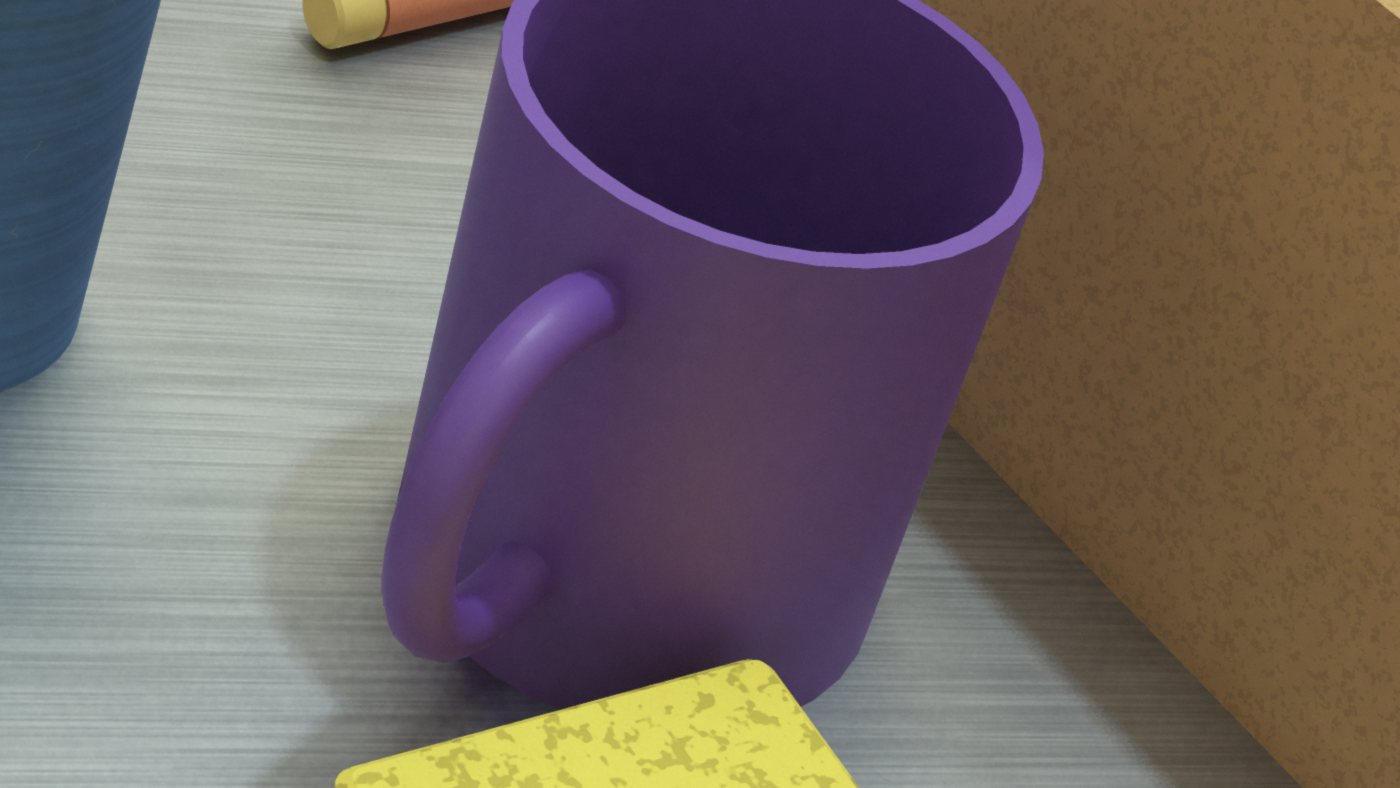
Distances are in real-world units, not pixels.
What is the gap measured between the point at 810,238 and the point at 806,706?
7.6 cm

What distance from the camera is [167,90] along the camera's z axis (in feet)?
1.721

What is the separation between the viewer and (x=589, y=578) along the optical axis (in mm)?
412

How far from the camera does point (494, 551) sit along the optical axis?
419mm

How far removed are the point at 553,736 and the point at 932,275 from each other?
0.270ft

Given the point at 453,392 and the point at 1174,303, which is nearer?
the point at 453,392

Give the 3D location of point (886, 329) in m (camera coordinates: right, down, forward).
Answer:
(0.025, -0.009, 0.385)

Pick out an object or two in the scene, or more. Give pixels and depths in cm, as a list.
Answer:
- mug (697,344): 38.2 cm

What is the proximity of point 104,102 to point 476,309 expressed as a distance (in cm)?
6.7

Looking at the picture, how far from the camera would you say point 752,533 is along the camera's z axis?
40.5cm

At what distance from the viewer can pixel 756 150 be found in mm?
453

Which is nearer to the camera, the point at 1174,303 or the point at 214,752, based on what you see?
the point at 214,752

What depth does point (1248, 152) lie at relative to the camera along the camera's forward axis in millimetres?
431

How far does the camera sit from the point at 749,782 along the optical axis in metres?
0.394

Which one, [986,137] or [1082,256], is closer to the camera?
[986,137]

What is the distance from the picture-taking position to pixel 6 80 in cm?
40.4

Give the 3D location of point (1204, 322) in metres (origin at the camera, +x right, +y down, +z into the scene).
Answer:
(0.080, -0.011, 0.447)
